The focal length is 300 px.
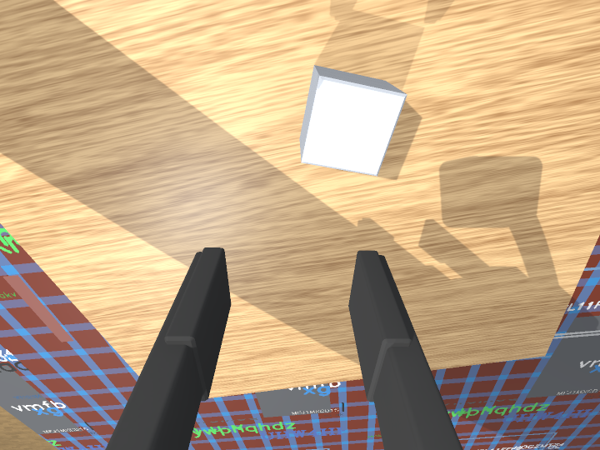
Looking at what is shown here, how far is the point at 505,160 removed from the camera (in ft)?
0.566

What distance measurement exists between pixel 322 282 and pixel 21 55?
8.12 inches

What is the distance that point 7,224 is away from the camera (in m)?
0.189

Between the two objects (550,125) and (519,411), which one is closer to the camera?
(550,125)

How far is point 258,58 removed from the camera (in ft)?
0.463

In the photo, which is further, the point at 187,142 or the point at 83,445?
the point at 83,445

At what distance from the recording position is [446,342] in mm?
268

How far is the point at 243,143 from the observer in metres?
0.164

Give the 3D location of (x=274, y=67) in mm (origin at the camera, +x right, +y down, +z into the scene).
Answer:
(-12, -75, 144)

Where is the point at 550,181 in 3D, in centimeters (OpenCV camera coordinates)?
(15.0, -2.6, 18.1)

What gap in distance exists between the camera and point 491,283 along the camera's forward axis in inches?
8.97

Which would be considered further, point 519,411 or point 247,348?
point 519,411

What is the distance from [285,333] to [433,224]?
0.148m

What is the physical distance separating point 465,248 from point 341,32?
6.23 inches

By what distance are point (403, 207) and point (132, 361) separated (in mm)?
268

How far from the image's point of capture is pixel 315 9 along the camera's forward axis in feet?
0.431

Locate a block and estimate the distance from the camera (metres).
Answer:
[348, 121], 0.123 metres

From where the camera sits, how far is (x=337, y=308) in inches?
9.44
